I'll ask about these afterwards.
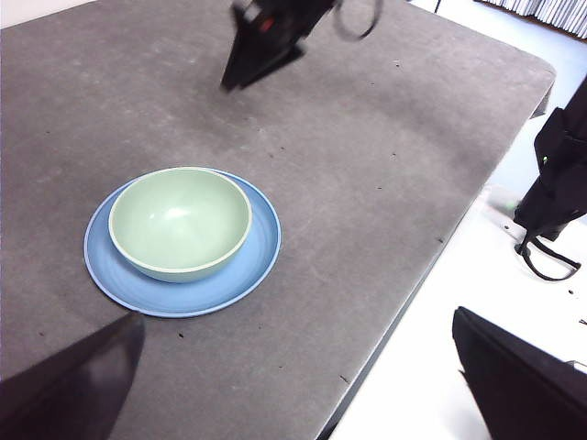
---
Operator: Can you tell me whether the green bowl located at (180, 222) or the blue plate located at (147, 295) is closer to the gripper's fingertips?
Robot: the blue plate
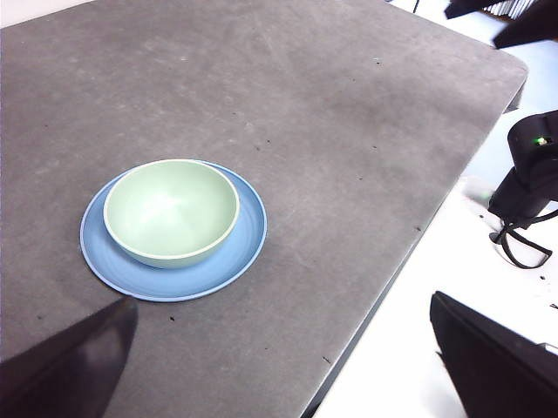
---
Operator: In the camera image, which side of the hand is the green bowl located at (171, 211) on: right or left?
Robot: left
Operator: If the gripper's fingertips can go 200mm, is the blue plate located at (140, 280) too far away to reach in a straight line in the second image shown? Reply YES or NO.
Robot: YES
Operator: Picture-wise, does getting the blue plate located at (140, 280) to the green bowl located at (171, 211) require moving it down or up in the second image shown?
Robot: up
